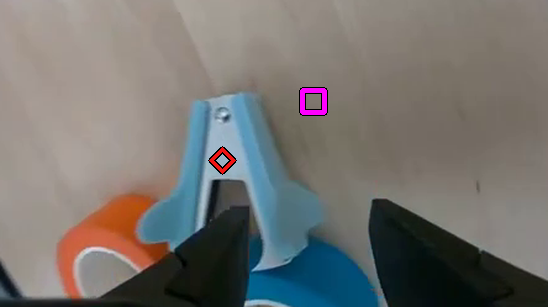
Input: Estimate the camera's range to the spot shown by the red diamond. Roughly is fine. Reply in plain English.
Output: From the look of it, the spot shown by the red diamond is 12 cm from the camera.
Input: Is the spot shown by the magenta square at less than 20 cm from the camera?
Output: Yep.
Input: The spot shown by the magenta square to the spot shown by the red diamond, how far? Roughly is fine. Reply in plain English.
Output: The spot shown by the red diamond lies at a distance from the spot shown by the magenta square of about 3 cm.
